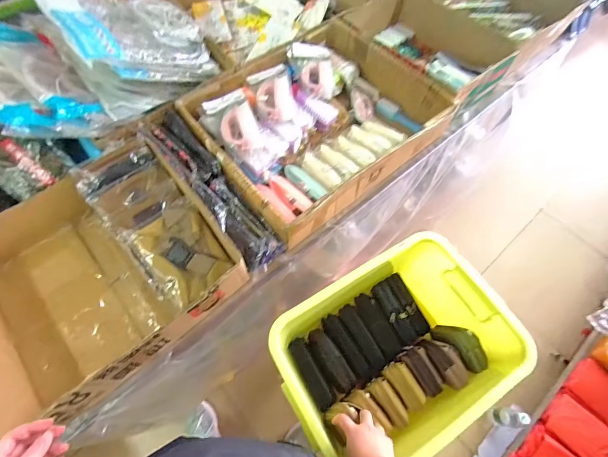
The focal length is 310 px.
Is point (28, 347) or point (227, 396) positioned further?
point (227, 396)

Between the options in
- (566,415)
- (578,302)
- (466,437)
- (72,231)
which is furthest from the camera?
(578,302)

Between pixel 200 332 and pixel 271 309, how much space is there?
52.4cm

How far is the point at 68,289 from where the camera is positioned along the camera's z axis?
2.361ft

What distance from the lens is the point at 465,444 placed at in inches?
48.01

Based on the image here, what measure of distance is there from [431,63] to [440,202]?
0.766 meters

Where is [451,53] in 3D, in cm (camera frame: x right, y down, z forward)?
(52.7, -62.4, 109.2)

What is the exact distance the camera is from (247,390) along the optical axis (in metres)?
1.202

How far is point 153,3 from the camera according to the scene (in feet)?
3.053

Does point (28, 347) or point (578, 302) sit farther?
point (578, 302)

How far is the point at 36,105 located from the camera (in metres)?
0.713

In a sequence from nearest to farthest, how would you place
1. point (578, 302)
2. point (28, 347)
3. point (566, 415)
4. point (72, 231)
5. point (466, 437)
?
point (28, 347) → point (72, 231) → point (566, 415) → point (466, 437) → point (578, 302)

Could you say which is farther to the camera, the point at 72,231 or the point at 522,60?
the point at 522,60

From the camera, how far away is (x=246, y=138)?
0.746 metres

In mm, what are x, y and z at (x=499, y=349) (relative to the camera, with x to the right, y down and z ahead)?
(469, 290, 735)

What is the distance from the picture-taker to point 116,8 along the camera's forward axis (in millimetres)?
877

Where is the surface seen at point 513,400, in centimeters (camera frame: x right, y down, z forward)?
(98.5, 80.5, 143.9)

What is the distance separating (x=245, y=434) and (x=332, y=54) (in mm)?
1405

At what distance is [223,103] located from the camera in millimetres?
844

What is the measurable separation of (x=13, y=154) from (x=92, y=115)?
208mm

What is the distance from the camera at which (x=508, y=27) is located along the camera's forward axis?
1.169 meters

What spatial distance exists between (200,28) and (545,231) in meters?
1.904

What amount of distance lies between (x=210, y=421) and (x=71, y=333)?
2.472 feet
